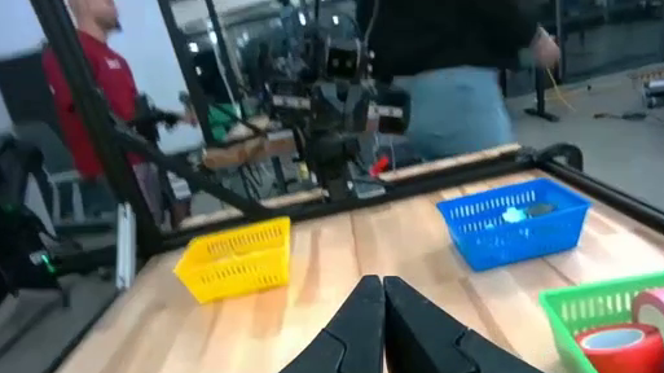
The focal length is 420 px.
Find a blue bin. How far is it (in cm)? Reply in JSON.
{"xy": [497, 242], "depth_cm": 48.1}
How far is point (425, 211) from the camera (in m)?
0.69
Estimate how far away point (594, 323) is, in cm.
33.8
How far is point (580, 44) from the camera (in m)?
4.66
